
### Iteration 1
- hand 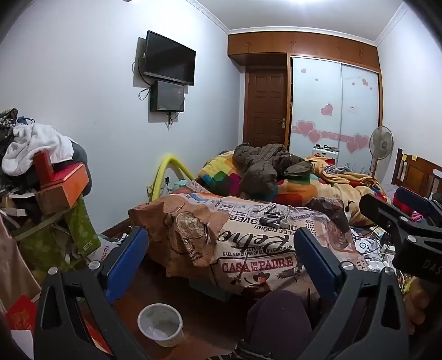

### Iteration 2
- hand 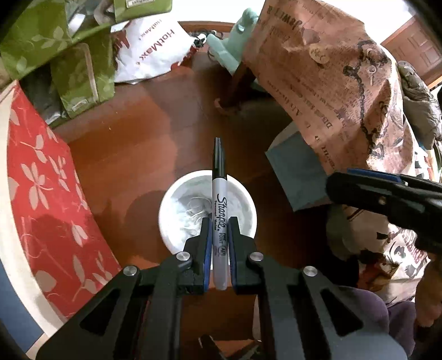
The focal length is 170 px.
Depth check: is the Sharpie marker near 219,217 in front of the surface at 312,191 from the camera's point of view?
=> yes
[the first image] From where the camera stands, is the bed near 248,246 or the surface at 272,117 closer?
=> bed near 248,246
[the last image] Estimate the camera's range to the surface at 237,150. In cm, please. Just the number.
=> 57.7
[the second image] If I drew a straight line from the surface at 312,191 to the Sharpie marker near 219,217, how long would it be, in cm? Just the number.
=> 46.4
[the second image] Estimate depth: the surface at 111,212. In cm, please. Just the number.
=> 39.9
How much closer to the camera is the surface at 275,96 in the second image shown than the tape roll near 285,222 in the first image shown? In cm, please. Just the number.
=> 33.4
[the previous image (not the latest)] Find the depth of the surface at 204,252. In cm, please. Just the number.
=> 61.5
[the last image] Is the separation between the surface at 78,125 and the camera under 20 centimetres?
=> no
